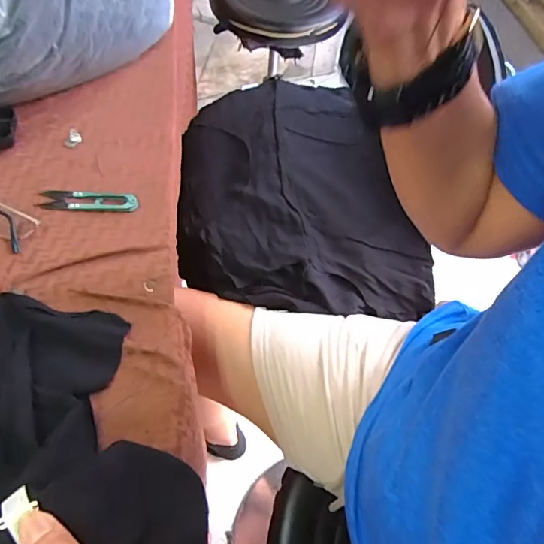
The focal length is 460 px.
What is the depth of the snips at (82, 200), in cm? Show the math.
Edge pixels: (39, 202), (138, 208)
Actual size ≈ 10.6 cm
Size in pixels = √((138 - 39)² + (208 - 202)²) = 99 px
Distance from the camera = focal length × actual size / size in pixels = 460 × 10.6 / 99 = 49.3 cm
